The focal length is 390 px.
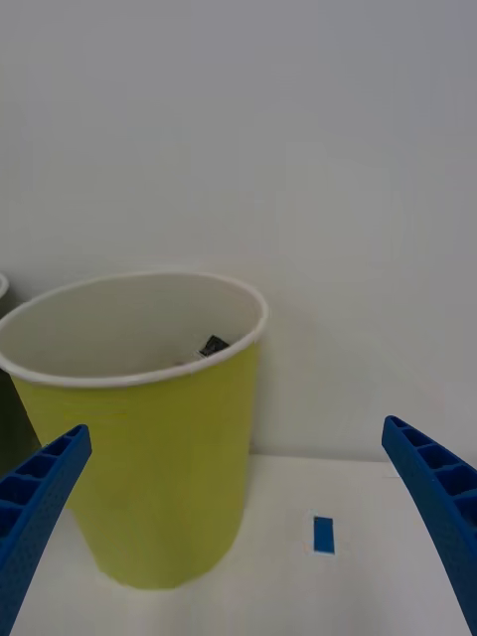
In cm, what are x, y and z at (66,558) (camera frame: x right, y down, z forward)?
(-15.8, 22.2, 35.7)

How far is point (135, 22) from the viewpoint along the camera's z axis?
11.53 inches

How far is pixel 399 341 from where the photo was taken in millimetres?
398

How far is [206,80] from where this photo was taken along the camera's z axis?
0.31 meters

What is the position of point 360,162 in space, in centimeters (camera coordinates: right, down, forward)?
(10.3, -13.1, 32.4)

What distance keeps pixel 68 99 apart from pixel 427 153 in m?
0.30

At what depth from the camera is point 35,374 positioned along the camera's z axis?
0.22 meters

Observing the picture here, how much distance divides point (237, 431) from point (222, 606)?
150mm

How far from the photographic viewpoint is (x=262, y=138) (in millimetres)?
321

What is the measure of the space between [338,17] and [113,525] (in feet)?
1.35

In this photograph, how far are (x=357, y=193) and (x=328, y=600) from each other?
0.34 meters

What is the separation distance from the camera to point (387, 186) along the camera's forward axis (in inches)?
13.00

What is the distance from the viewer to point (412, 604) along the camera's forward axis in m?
0.32

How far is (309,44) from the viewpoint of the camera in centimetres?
28.9

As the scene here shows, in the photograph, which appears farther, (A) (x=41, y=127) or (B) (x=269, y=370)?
(B) (x=269, y=370)

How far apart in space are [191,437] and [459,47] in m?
0.34

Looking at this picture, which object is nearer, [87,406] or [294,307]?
[87,406]

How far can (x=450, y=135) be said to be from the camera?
308mm

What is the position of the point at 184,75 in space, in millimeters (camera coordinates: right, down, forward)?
(-42, -193, 305)

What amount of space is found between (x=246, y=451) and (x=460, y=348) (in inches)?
9.49

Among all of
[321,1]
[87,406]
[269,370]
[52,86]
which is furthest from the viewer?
[269,370]

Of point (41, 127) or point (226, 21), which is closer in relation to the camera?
point (226, 21)

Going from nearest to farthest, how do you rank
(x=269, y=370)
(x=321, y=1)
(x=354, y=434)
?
(x=321, y=1), (x=269, y=370), (x=354, y=434)
